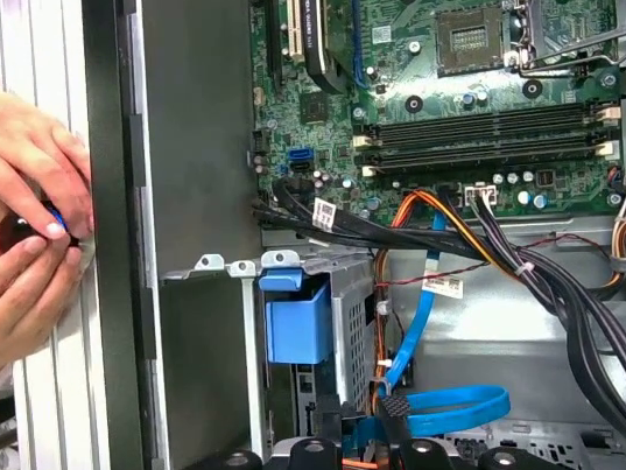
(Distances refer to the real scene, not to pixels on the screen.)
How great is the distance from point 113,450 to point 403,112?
0.259 meters

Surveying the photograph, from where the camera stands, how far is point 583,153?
10.58 inches

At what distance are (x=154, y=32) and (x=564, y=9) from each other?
24.3 cm

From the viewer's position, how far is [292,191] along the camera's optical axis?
32.1 cm

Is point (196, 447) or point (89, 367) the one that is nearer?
point (196, 447)

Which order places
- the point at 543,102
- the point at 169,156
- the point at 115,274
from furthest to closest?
the point at 543,102 > the point at 169,156 > the point at 115,274

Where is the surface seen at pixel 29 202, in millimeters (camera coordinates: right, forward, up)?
(-225, 372, 26)

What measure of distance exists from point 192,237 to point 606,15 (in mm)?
278

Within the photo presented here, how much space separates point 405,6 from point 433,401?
10.04 inches

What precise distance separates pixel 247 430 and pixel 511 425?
0.182 meters

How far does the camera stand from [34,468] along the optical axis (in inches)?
18.17

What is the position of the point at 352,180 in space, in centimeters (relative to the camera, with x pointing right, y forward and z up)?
(2.8, 32.7, 3.9)

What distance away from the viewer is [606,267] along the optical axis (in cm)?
28.3

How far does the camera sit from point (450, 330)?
1.068 feet

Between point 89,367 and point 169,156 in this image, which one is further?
point 89,367

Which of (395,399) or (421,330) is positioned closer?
(395,399)

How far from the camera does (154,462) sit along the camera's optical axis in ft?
0.676

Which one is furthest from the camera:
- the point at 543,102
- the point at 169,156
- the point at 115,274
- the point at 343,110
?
the point at 343,110

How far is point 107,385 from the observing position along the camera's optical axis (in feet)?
0.676

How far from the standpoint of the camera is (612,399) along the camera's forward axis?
185 millimetres

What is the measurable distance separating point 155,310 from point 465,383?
0.736 feet

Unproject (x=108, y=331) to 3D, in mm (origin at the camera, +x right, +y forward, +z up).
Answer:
(-89, 205, -43)

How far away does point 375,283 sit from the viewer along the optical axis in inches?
10.48
